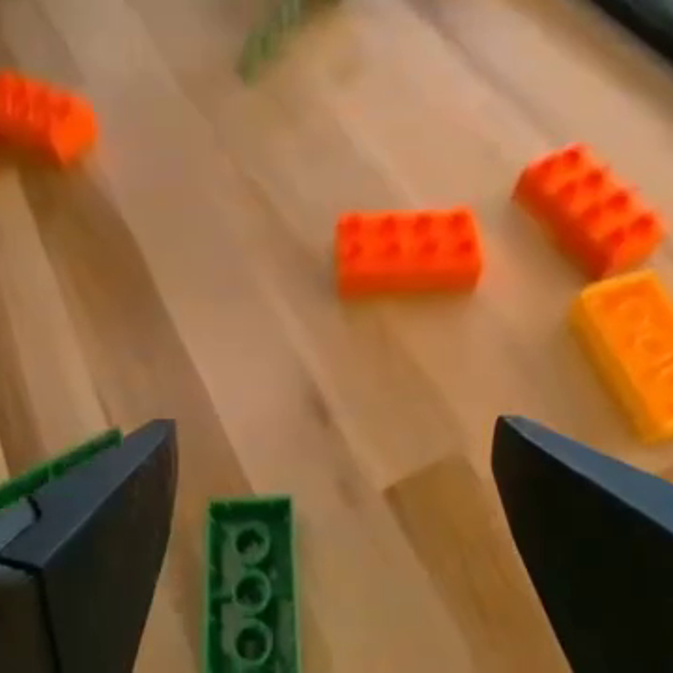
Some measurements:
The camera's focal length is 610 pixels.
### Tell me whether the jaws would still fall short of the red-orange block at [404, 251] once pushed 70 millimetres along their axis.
Yep.

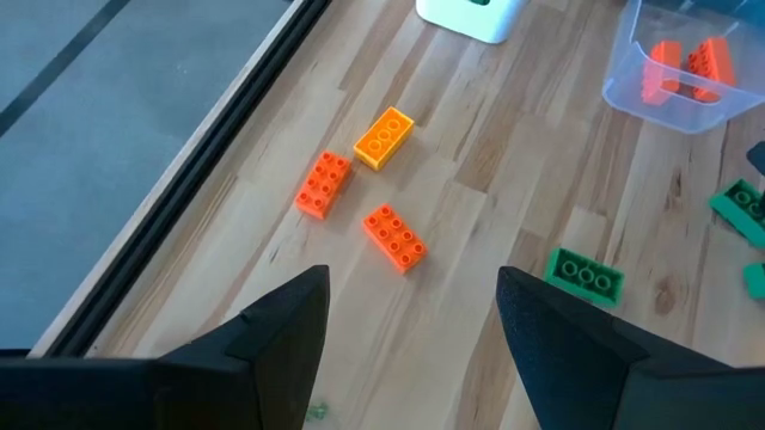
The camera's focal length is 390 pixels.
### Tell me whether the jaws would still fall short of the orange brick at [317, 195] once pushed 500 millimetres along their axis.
Nope.

